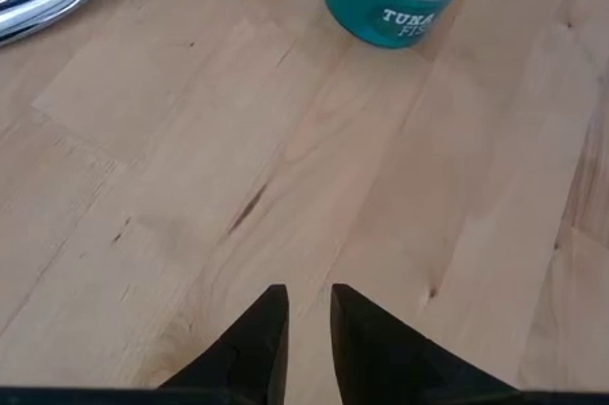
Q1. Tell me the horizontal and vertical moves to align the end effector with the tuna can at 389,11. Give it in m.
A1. 0.047 right, 0.082 up

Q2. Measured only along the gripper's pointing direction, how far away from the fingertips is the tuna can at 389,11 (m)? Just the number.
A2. 0.125

